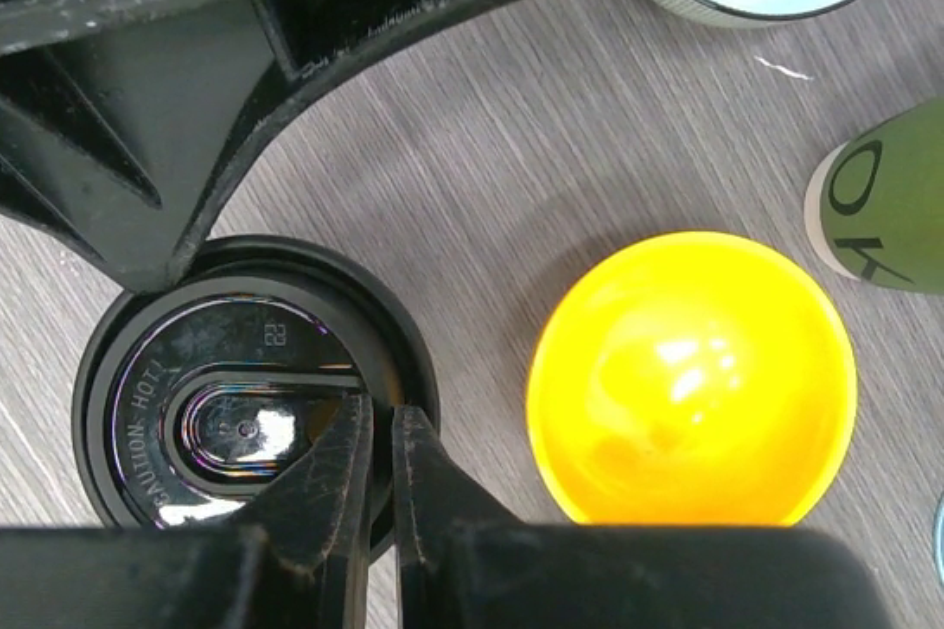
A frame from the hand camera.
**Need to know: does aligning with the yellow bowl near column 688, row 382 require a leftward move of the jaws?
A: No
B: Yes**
A

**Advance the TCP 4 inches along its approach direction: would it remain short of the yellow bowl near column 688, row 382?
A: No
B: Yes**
A

